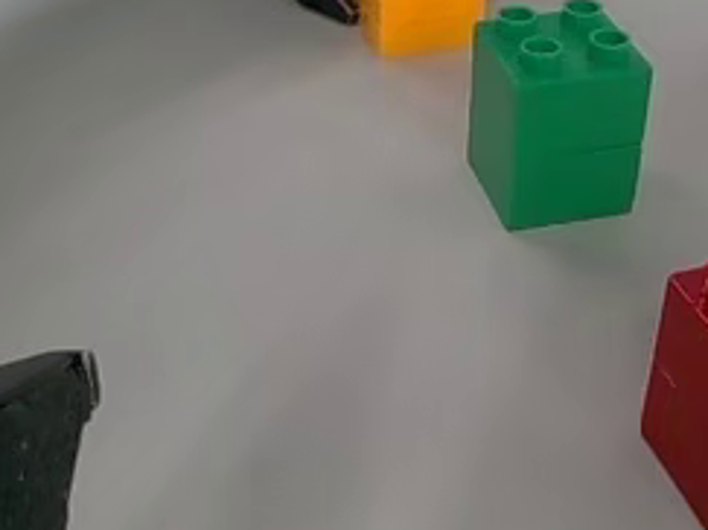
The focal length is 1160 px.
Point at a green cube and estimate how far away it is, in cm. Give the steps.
Location: (560, 77)
Edge pixels: (560, 13), (560, 222)
Span in the image = 222 − 13 = 209 px
Real span ≈ 4.7 cm
Depth = focal length × real span ÷ span in the image = 1160 × 4.7 ÷ 209 = 26.1 cm
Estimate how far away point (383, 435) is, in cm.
21.0
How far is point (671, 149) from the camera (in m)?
0.287
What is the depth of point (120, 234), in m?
0.255
